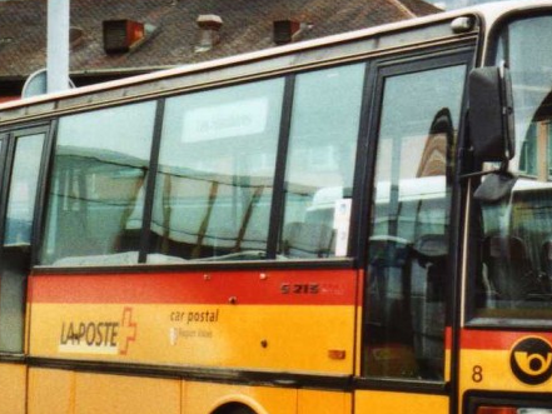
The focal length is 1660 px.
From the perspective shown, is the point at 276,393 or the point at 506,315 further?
the point at 276,393

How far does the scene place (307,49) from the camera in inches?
355

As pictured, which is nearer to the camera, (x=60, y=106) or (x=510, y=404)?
(x=510, y=404)

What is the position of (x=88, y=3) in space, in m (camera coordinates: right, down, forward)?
(-6.44, -7.03, 58.00)

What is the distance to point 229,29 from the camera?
53437 mm

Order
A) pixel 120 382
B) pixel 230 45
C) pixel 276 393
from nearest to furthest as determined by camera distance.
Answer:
pixel 276 393 → pixel 120 382 → pixel 230 45

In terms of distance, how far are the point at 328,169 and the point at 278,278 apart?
26.2 inches

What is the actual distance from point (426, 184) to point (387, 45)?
895 millimetres

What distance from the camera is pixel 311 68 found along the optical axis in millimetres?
8918

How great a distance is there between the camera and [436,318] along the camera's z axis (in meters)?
7.50

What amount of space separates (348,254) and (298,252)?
49cm

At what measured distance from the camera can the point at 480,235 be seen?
23.9 ft

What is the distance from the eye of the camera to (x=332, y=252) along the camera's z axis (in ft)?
27.4

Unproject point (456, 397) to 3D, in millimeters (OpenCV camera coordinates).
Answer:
(792, 837, 7276)

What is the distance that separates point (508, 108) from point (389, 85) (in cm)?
124

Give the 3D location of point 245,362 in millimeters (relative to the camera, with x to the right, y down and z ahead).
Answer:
(-160, 834, 8959)

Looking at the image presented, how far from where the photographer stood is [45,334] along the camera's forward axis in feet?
36.7

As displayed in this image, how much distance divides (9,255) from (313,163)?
382 centimetres

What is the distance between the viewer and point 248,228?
9.12m

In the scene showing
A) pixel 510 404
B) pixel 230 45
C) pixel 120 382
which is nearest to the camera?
pixel 510 404

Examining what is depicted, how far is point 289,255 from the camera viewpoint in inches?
343

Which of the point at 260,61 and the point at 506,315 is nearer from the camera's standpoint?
the point at 506,315

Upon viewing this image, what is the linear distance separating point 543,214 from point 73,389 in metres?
4.46
